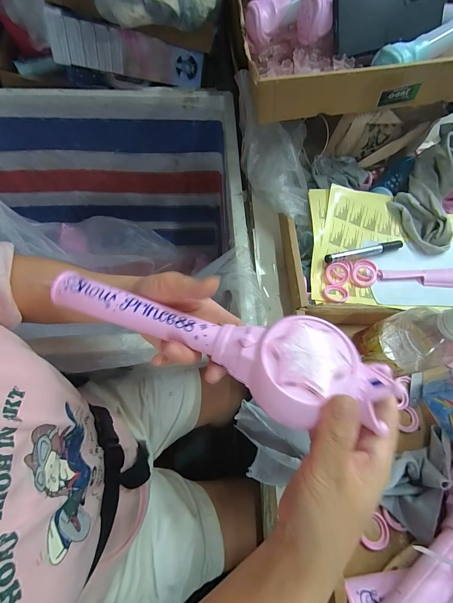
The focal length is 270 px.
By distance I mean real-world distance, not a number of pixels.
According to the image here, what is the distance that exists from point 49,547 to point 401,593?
311mm

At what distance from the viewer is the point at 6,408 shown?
0.679 ft

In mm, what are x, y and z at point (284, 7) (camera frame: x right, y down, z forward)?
(88, -448, 404)

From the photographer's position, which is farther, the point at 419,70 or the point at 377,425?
the point at 419,70

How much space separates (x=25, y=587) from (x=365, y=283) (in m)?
0.482

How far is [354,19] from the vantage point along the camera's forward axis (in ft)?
1.250

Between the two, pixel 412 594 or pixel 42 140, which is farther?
pixel 42 140

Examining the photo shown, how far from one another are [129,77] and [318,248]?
0.626 meters

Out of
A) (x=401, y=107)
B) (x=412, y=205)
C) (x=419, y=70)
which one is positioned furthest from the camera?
(x=412, y=205)

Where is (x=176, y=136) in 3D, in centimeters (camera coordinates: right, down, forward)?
(-13.3, -44.1, 70.8)

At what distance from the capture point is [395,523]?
0.322 meters

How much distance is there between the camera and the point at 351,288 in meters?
0.424

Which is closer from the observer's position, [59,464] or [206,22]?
[59,464]

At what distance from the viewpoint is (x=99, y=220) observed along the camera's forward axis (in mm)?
855

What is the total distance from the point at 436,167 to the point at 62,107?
2.622ft

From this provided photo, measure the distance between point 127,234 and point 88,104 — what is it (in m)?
0.320

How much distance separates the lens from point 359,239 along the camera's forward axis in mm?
453

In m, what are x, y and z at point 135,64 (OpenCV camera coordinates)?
(-0.214, -0.559, 0.624)

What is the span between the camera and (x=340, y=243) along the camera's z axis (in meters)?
0.443

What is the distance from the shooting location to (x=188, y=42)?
0.574m

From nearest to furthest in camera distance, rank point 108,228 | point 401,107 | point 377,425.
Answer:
point 377,425 → point 401,107 → point 108,228

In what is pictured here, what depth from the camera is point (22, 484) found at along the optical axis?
19.6 cm

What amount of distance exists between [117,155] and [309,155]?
545 mm
